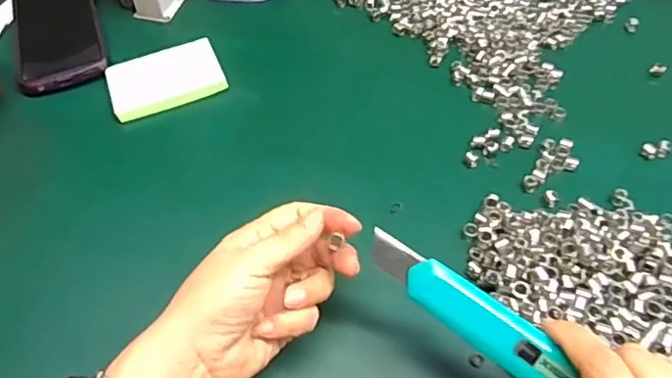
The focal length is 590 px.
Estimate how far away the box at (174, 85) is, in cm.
51.2
